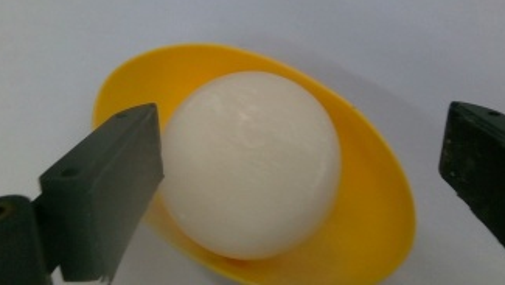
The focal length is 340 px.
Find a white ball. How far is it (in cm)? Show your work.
Position in the image: (250, 144)
Edges: (250, 72), (250, 257)
Size in pixels = 257 − 72 = 185 px
Physical size ≈ 6.5 cm
Depth = focal length × physical size ÷ size in pixels = 340 × 6.5 ÷ 185 = 11.9 cm
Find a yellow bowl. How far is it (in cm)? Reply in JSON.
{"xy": [356, 249], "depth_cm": 11.6}
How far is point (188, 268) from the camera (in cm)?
16.2
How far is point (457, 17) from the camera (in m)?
0.195
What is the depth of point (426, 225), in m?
0.158
